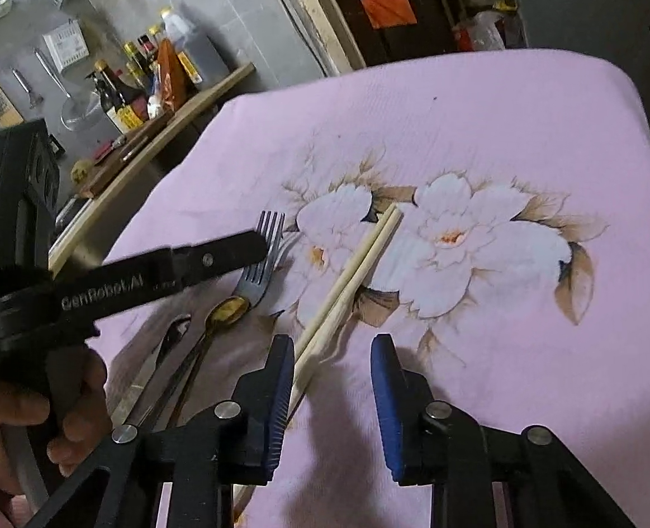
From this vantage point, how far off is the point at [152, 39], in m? about 0.748 m
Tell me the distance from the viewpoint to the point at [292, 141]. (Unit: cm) about 29.3 cm
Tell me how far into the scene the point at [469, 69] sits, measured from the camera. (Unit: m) about 0.236 m
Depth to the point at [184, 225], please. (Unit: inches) about 11.4 in
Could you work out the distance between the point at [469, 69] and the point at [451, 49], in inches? about 47.1 in
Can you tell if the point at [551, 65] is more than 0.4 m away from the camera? no
